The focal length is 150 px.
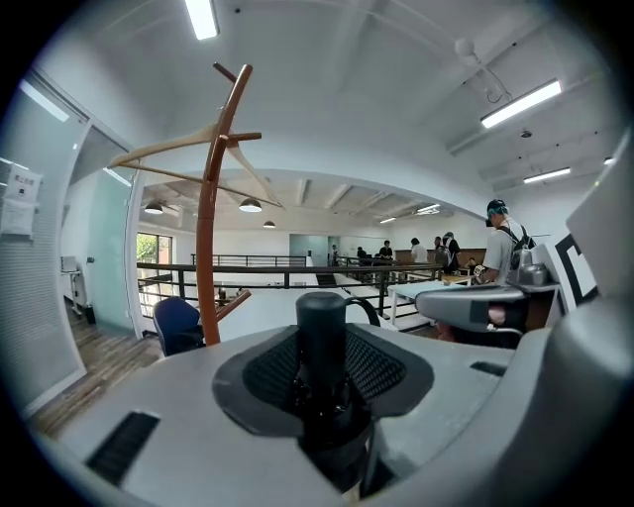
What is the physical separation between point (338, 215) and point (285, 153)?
6039mm

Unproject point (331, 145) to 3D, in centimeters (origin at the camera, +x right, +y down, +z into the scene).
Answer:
(17.4, -145.7, 178.2)

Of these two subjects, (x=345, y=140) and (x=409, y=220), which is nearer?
(x=345, y=140)

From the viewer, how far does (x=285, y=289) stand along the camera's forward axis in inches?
63.52

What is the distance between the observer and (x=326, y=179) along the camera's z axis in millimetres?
1883

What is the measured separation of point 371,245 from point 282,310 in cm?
677.3

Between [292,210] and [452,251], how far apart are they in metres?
6.388

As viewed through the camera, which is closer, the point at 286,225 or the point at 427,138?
the point at 427,138

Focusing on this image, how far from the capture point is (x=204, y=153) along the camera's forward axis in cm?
145.4

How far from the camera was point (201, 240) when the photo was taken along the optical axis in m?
0.241

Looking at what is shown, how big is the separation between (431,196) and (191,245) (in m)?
9.295

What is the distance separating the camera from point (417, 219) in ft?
18.860

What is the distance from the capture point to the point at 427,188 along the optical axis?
2104mm

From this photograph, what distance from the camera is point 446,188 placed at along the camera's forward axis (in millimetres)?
2229

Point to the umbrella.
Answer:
(322, 333)

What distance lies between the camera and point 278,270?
1692 mm

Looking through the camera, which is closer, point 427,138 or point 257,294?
point 257,294

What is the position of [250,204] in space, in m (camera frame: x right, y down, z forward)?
(-1.510, -1.049, 3.058)
